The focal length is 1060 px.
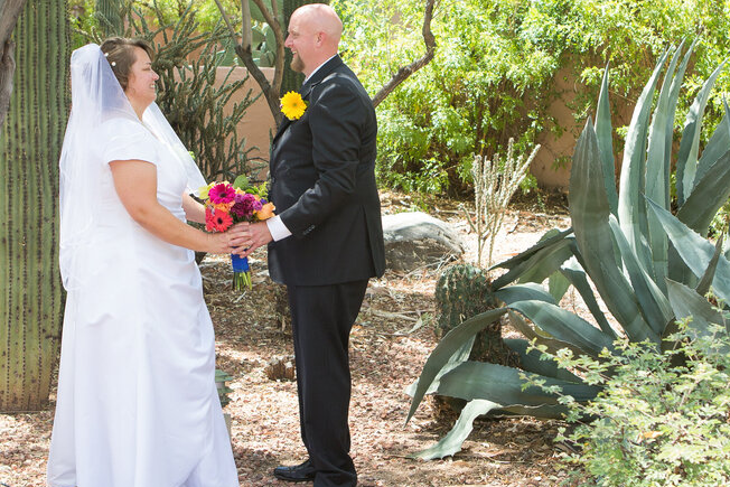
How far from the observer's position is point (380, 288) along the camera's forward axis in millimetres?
8130

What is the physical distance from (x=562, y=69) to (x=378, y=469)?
788 cm

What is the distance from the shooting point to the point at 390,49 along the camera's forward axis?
1149 centimetres

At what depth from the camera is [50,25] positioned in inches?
196

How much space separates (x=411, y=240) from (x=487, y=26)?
144 inches

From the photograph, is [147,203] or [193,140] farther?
[193,140]

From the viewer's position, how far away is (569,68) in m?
11.5

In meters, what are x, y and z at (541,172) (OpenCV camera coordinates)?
(2.03, -0.81, 12.13)

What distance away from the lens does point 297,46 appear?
4.15 meters

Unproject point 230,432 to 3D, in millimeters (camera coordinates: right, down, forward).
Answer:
(-599, 842, 4831)

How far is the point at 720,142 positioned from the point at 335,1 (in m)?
11.0

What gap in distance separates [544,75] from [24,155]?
7.34 m

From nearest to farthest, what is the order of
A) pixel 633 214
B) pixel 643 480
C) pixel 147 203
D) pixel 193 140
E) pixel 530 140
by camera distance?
pixel 643 480 < pixel 147 203 < pixel 633 214 < pixel 193 140 < pixel 530 140

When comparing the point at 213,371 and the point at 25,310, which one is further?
the point at 25,310

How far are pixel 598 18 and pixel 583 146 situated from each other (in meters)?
6.80

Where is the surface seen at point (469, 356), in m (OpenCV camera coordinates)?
(0.48, 0.51, 4.83)

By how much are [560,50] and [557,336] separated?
726 centimetres

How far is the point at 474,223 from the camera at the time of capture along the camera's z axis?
9.74 meters

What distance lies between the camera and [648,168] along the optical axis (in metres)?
4.55

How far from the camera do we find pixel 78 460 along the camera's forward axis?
12.9ft

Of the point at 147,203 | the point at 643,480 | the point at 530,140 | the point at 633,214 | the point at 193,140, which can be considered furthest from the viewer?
the point at 530,140

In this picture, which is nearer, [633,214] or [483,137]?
[633,214]

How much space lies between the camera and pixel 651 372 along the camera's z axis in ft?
10.5
